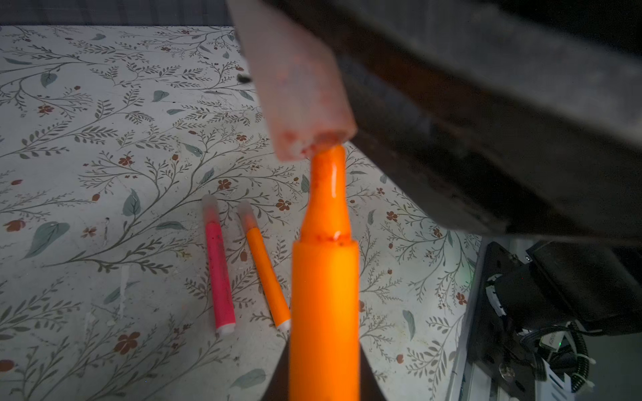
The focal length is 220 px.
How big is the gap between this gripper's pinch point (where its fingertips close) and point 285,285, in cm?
14.3

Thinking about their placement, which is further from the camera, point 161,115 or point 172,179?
point 161,115

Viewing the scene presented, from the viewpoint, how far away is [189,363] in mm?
171

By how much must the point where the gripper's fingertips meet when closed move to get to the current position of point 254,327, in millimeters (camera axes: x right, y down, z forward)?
(-58, 54, 105)

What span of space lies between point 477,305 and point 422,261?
8.0 cm

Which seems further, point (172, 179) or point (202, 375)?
point (172, 179)

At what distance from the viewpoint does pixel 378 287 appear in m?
0.260

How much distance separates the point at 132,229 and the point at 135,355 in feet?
0.340

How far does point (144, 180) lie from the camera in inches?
9.73

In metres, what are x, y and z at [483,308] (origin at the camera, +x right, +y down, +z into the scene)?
(0.200, 0.125, 0.277)

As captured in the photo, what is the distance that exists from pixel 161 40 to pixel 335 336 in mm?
574

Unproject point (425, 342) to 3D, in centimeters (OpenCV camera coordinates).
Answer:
(11.0, 14.1, 23.9)

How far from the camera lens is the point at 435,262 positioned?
0.311 m

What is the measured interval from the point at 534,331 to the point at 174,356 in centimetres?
37.5

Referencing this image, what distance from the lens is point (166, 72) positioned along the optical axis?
371 mm

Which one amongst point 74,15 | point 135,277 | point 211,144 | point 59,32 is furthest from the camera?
point 74,15

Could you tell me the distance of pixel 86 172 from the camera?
232mm

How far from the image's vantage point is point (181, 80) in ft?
1.219

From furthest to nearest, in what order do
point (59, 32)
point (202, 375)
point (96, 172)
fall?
point (59, 32) > point (96, 172) > point (202, 375)

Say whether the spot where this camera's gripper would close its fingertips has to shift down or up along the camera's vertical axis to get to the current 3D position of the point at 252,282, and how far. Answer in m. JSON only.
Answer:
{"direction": "down", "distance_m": 0.024}

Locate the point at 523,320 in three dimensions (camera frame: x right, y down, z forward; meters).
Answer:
(0.234, 0.130, 0.262)

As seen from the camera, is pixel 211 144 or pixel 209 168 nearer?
pixel 209 168

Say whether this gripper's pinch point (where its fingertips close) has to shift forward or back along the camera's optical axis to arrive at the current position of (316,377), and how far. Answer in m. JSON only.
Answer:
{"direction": "back", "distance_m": 0.048}

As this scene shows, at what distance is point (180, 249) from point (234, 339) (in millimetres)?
95

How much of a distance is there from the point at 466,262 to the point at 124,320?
0.397 m

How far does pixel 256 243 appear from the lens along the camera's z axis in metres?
0.232

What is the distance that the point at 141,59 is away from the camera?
0.370 metres
